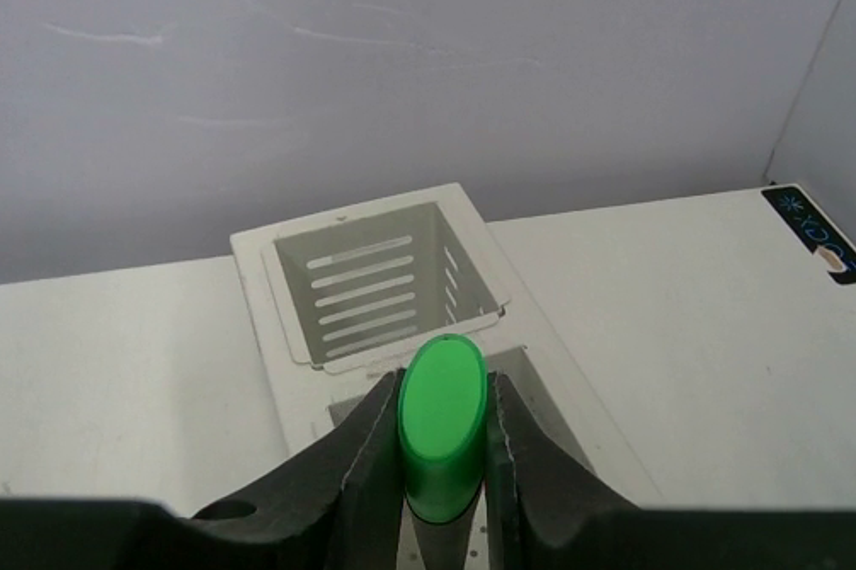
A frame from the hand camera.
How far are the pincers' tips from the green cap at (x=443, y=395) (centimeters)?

2.8 centimeters

